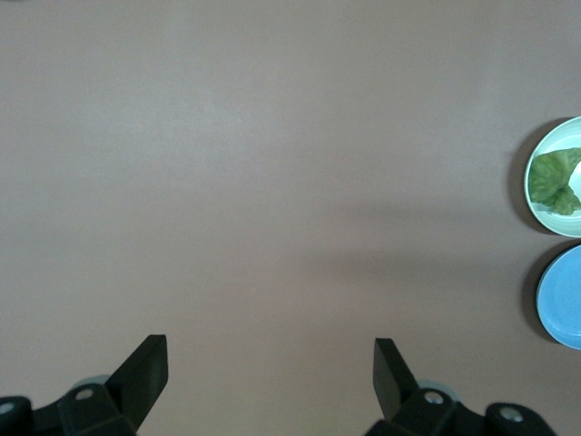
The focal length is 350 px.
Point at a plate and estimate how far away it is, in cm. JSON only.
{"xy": [559, 285], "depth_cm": 61.2}
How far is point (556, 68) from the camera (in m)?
0.567
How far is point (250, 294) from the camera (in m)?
0.630
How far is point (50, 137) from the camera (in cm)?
58.9
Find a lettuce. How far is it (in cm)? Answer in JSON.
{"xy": [551, 168], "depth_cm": 55.9}
